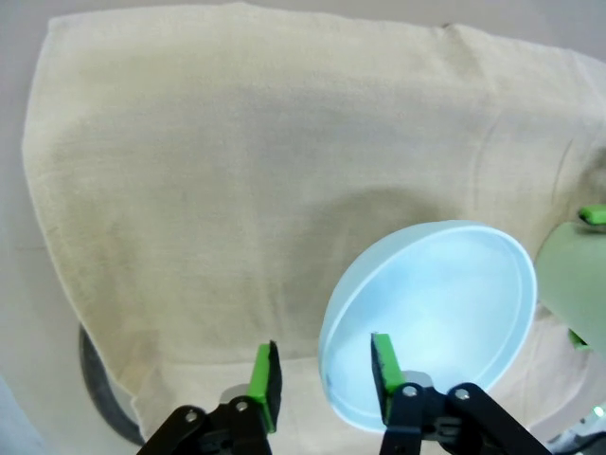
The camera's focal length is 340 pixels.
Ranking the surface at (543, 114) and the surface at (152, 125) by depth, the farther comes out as the surface at (543, 114).
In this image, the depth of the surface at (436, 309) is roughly 16 cm.
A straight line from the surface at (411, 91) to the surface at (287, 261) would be 11 cm long.
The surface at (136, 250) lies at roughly 15 cm from the camera.
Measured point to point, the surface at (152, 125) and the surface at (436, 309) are 16 cm apart.
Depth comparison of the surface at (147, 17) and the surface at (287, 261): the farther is the surface at (287, 261).
